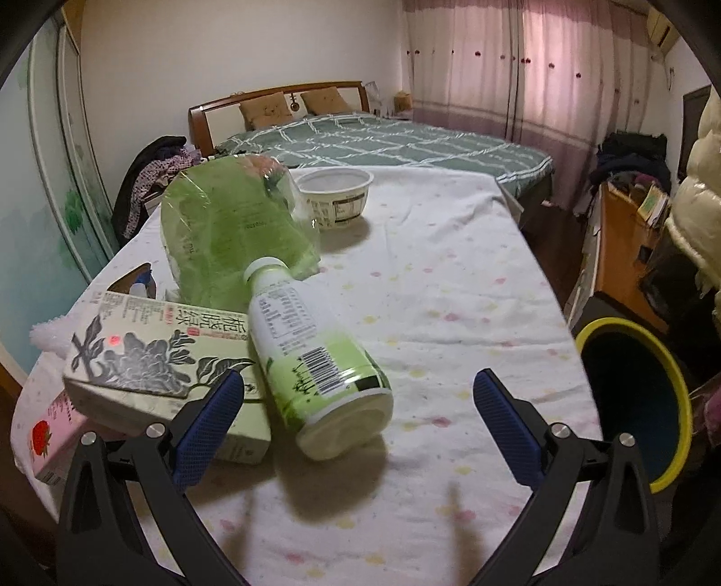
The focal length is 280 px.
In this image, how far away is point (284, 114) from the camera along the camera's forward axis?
1.988 metres

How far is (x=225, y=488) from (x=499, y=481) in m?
0.156

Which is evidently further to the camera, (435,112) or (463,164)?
(435,112)

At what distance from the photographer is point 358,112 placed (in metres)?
2.368

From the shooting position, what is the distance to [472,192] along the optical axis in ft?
1.182

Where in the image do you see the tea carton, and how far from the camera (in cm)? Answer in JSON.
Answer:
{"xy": [152, 360], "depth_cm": 11.3}

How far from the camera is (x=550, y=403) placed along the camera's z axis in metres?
0.143

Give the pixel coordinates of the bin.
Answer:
(631,397)

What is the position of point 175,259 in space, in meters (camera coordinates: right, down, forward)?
(-0.153, -0.030, 0.197)

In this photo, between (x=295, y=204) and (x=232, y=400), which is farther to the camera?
(x=295, y=204)

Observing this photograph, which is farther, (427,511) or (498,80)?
(498,80)

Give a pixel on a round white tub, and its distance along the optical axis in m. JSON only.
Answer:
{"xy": [335, 198], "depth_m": 0.276}

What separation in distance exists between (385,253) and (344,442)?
0.192m

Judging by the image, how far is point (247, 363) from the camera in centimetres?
15.2

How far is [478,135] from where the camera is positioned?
1841mm

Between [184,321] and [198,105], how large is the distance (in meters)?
2.495

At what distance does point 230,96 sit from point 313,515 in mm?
2668

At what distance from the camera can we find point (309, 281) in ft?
0.810

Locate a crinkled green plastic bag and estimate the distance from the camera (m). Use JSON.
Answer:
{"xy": [230, 230], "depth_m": 0.208}

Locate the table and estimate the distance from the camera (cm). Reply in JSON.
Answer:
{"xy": [450, 252], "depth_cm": 27.0}

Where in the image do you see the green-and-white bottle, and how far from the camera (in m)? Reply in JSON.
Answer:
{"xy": [311, 355], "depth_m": 0.121}

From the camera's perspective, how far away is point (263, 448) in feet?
0.403

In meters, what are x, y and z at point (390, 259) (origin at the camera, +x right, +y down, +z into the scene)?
(0.032, -0.034, 0.264)
